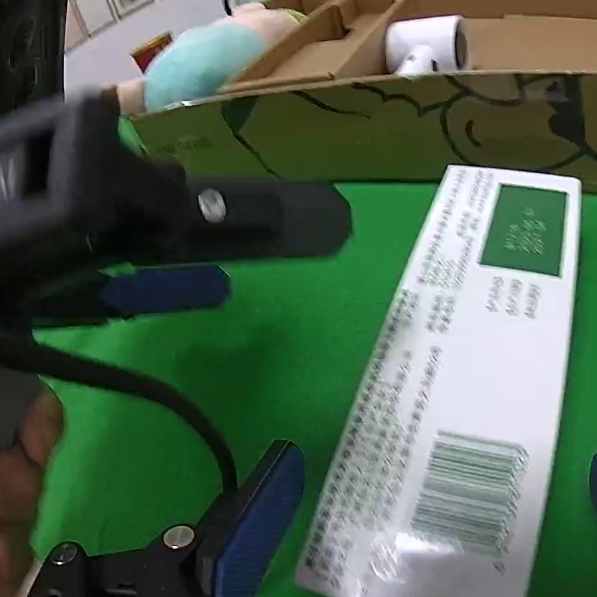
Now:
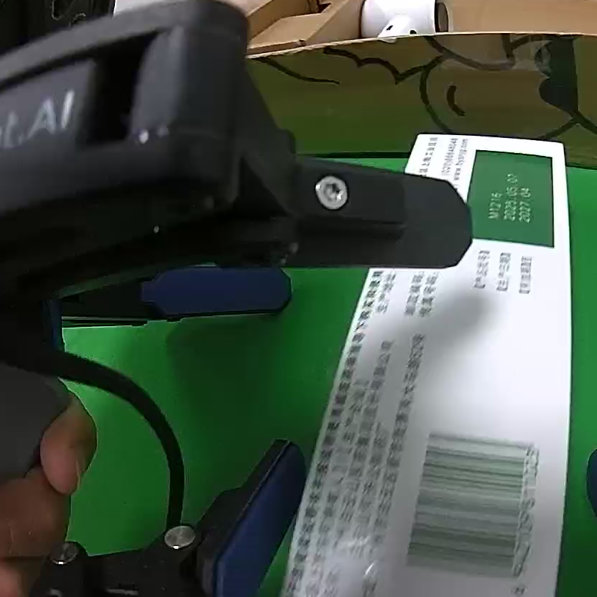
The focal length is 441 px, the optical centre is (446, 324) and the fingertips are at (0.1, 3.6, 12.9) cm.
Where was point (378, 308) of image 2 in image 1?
[404, 323]
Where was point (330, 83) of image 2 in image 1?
[360, 116]
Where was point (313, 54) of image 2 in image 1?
[342, 88]
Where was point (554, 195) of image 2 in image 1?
[566, 228]
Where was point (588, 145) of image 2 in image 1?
[596, 174]
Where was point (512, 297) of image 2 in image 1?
[518, 318]
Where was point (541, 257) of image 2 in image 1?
[548, 285]
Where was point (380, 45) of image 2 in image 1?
[403, 82]
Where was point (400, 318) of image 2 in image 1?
[421, 332]
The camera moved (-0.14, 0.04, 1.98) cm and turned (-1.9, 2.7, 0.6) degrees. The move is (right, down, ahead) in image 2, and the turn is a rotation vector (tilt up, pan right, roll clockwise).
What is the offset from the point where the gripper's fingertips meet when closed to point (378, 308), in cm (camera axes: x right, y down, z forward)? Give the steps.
Same point in image 1: (404, 323)
Lens distortion: small
With the camera's turn undone = (404, 323) rotated by (1.9, -2.7, -0.6) degrees = (383, 309)
Parallax in x = 383 - 378 = 5 px, too small to triangulate
Depth ≈ 11.9 cm
Right of the camera = (x - centre x) * depth / focal length = (378 - 446) * 11.9 / 441 = -1.8 cm
Down from the camera = (y - centre y) * depth / focal length = (308 - 324) * 11.9 / 441 = -0.4 cm
From the fingertips = (right, down, depth) - fingertips = (-1.8, -0.4, 11.9) - (0.1, 3.6, 12.9) = (-1.9, -4.0, -1.0) cm
Between the fingers? no
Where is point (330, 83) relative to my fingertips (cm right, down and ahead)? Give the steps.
Same point in image 1: (360, 116)
Lens distortion: too large to triangulate
Depth ≈ 18.6 cm
Right of the camera ≈ -5.6 cm
Down from the camera ≈ -11.7 cm
From the fingertips = (right, down, depth) - fingertips = (-5.6, -11.7, 18.6) - (0.1, 3.6, 12.9) = (-5.7, -15.3, 5.7) cm
Between the fingers? no
